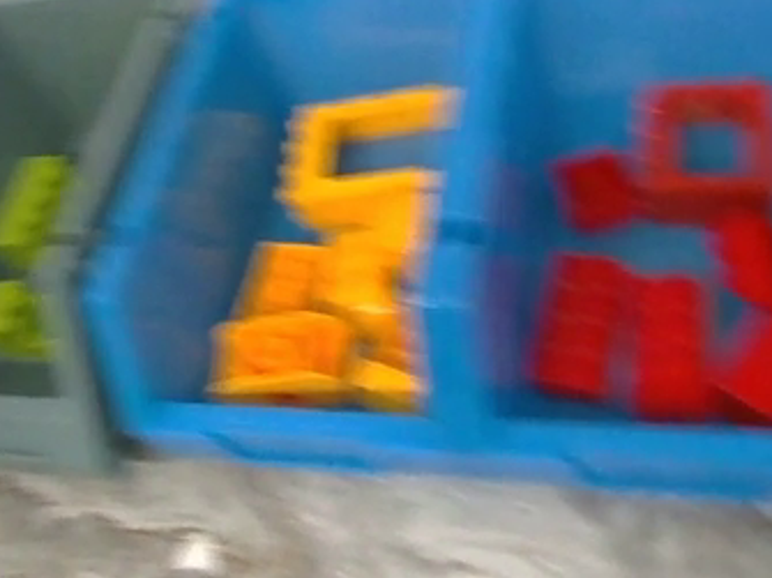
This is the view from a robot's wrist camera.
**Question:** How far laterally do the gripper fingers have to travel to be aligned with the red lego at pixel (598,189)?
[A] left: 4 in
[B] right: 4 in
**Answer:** [B] right: 4 in

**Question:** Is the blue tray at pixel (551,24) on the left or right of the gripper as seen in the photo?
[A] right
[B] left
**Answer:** [A] right

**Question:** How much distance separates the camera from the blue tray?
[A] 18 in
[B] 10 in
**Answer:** [A] 18 in

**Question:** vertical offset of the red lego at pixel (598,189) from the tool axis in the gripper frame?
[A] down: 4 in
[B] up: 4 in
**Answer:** [A] down: 4 in

